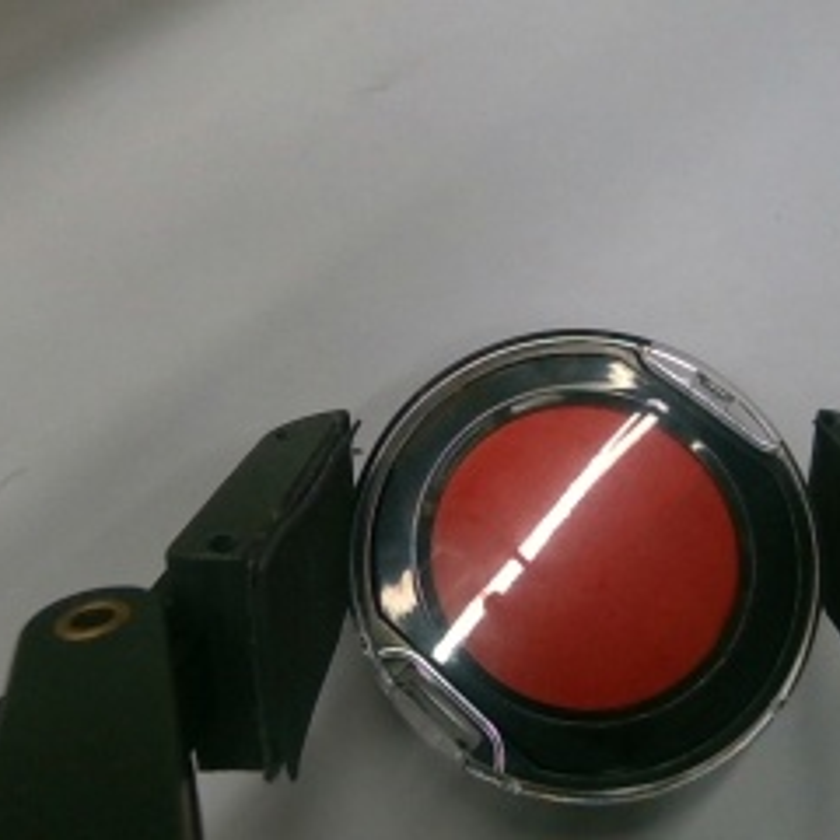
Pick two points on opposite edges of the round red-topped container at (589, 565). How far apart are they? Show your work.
Physical size ≈ 5.1 cm
Edges: (355, 567), (813, 567)
Apparent size = 813 - 355 = 458 px
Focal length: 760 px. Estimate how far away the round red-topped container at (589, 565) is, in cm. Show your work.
Distance from the camera = focal length * physical size / apparent size = 760 * 5.1 / 458 = 8.5 cm
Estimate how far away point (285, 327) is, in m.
0.132
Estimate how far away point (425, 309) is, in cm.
13.3
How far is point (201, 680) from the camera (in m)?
0.066
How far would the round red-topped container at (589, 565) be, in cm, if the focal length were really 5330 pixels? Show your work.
Distance from the camera = focal length * physical size / apparent size = 5330 * 5.1 / 458 = 59.4 cm
